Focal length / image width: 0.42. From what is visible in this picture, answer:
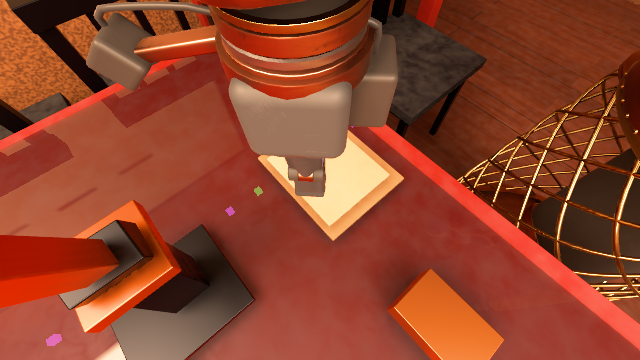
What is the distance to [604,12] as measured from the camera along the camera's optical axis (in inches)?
76.84

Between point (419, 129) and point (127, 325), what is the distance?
1437mm

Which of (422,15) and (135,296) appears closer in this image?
(135,296)

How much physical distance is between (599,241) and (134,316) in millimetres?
1069

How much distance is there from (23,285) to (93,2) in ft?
2.234

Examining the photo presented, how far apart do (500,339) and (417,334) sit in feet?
0.342

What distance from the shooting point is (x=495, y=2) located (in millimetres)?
2031

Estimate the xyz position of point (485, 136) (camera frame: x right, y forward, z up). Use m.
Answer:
(0.862, 1.467, 0.227)

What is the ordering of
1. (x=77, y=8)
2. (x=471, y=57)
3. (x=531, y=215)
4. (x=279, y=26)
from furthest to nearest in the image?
(x=471, y=57), (x=531, y=215), (x=77, y=8), (x=279, y=26)

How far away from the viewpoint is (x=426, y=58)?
108.3 cm

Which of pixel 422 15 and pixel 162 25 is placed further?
pixel 162 25

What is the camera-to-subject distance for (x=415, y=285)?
0.393 m

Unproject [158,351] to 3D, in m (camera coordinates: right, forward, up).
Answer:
(-0.226, 0.394, -0.240)

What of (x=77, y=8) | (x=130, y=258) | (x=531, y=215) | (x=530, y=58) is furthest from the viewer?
(x=530, y=58)

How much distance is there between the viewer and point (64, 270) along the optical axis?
7.25 inches

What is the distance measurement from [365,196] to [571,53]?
6.938 ft

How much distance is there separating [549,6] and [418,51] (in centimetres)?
169.3

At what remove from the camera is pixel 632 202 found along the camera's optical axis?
66.8cm

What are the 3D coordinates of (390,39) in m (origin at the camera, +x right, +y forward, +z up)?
(0.034, 0.135, 0.067)

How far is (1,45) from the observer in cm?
112.4

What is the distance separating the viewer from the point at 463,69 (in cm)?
105.1

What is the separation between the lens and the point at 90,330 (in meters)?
0.259
